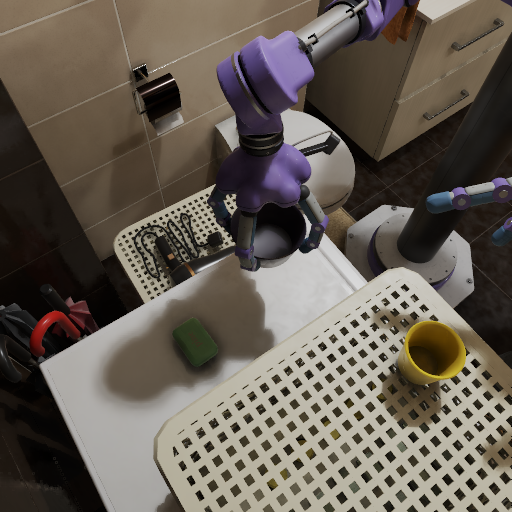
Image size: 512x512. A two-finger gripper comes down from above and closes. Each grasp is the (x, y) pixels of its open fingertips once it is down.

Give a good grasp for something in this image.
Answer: [[178, 356], [212, 332]]

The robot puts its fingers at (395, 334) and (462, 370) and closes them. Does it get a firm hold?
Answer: Yes

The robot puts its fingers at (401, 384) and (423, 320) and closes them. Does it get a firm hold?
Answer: Yes

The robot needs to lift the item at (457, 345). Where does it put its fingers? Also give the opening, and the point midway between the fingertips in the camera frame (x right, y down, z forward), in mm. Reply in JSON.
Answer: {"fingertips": [[393, 334], [448, 392]], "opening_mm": 90, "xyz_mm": [202, 131, 575]}

